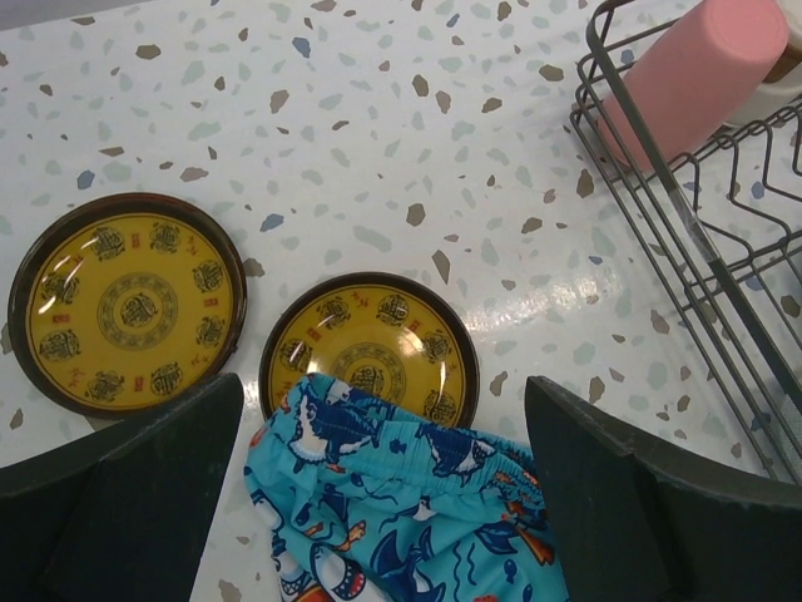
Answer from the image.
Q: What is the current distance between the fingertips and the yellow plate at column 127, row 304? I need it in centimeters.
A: Right now, the yellow plate at column 127, row 304 is 27.2cm from the gripper tips.
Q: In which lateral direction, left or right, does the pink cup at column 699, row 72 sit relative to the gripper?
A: To line up with the pink cup at column 699, row 72, the gripper must shift right.
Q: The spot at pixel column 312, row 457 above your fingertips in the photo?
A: No.
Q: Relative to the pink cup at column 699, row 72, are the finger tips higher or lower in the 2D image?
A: The finger tips are lower in the 2D image.
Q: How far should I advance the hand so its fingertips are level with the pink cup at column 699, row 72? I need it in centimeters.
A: Depth-wise, along the approach, the pink cup at column 699, row 72 lies in front of the fingers by 20.7cm.
